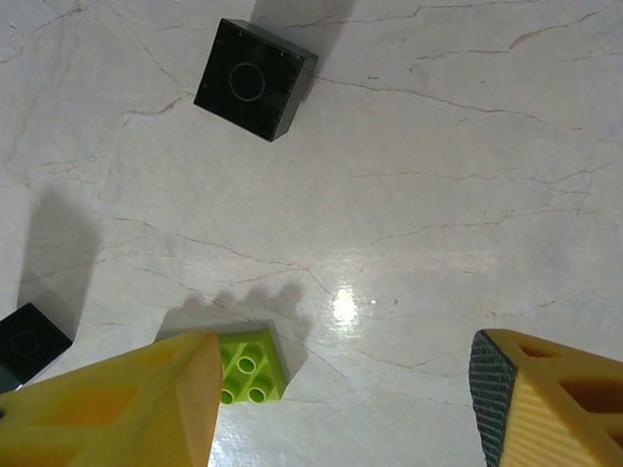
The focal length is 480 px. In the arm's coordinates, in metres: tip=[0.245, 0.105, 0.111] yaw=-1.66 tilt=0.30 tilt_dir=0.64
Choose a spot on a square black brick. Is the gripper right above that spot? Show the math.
Square black brick: pixel (255, 81)
Going straight down, the gripper lands at: (396, 204)
Offset right in the picture ~ -0.046 m
Offset up in the picture ~ 0.049 m
Picture right, in the arm's axes = (cos(yaw), sin(yaw)) = (cos(-1.66), sin(-1.66)) = (-0.089, -0.996)
Picture up, in the arm's axes = (-sin(yaw), cos(yaw)) = (0.996, -0.089)
Move = offset right * picture right + offset up * picture up = -0.046 * (-0.089, -0.996) + 0.049 * (0.996, -0.089) = (0.053, 0.041) m
New position = tip + move = (0.245, 0.105) + (0.053, 0.041) = (0.298, 0.146) m
Length of the move = sqrt(0.053**2 + 0.041**2) = 0.067 m
Lined up (within 0.02 m)? 0.067 >= 0.02, so no
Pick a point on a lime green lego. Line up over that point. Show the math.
Lime green lego: pixel (253, 374)
Going straight down, the gripper lands at: (396, 204)
Offset right in the picture ~ -0.062 m
Offset up in the picture ~ -0.082 m
Picture right, in the arm's axes = (cos(yaw), sin(yaw)) = (cos(-1.66), sin(-1.66)) = (-0.089, -0.996)
Picture up, in the arm's axes = (-sin(yaw), cos(yaw)) = (0.996, -0.089)
Move = offset right * picture right + offset up * picture up = -0.062 * (-0.089, -0.996) + (-0.082) * (0.996, -0.089) = (-0.076, 0.069) m
New position = tip + move = (0.245, 0.105) + (-0.076, 0.069) = (0.169, 0.174) m
Length of the move = sqrt((-0.076)**2 + 0.069**2) = 0.103 m
Lined up before the move (within 0.02 m)? 0.103 >= 0.02, so no
